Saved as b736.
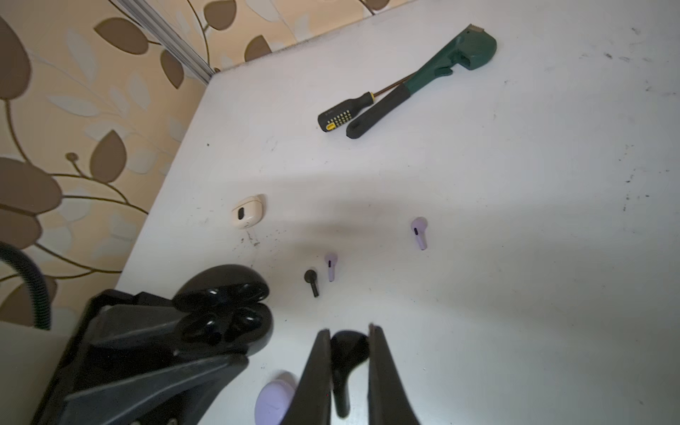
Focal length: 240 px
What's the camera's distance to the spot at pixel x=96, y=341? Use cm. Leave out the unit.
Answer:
13.3
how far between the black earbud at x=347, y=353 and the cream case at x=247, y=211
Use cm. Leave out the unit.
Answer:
32.6
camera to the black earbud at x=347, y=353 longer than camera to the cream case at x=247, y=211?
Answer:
no
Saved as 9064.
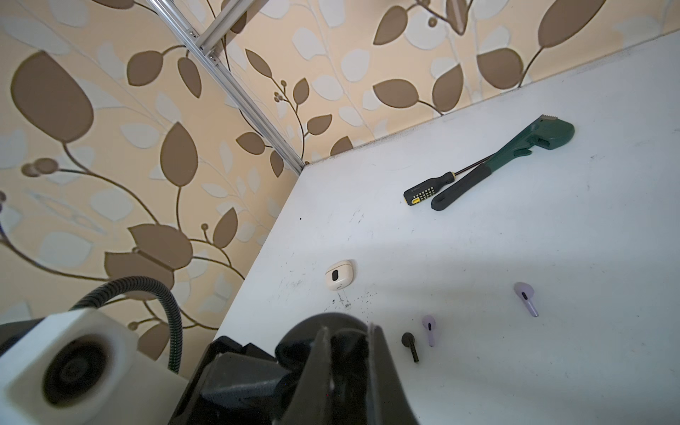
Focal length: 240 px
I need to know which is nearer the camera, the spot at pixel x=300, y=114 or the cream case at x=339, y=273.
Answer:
cream case at x=339, y=273
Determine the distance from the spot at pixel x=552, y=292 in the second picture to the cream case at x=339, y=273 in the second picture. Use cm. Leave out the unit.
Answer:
28.3
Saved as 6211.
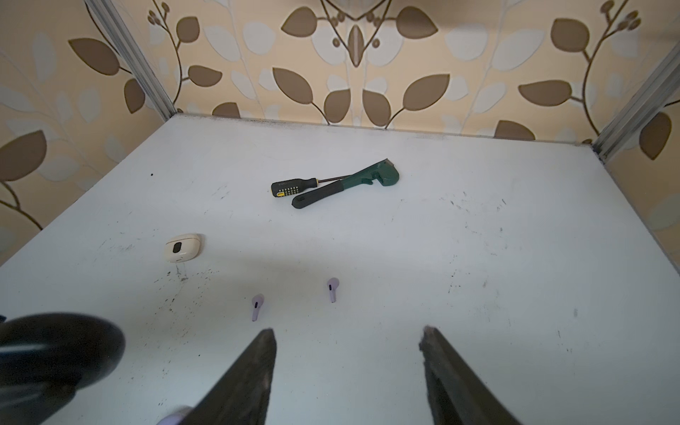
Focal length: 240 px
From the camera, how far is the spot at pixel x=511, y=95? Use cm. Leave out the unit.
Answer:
53.9
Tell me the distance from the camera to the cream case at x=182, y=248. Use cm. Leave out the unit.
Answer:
39.8
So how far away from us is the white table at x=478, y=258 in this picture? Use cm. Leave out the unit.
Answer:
39.0
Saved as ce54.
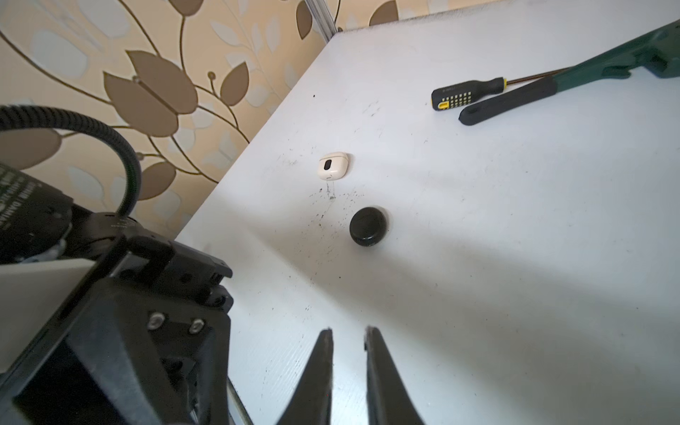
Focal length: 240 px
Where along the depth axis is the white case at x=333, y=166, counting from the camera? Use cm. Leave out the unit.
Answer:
37.7
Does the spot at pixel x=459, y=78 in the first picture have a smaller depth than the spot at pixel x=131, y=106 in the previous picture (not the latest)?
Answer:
yes
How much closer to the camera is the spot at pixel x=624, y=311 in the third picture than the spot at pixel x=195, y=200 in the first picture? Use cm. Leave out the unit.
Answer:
14.3
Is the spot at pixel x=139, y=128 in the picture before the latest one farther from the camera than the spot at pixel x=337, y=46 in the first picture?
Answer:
yes
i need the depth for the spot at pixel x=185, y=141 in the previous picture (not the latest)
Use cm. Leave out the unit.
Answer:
62.9
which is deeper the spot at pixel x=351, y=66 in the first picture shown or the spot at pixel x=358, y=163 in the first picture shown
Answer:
spot at pixel x=351, y=66 in the first picture shown
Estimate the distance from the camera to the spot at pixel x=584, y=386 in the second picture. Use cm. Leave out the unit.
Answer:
20.8
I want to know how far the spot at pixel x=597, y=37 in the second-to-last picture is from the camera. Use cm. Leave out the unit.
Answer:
44.3
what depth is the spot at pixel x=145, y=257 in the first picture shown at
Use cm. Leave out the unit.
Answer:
47.1
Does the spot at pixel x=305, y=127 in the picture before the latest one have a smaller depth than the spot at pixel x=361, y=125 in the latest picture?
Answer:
no
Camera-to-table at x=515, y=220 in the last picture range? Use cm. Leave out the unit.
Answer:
24.4
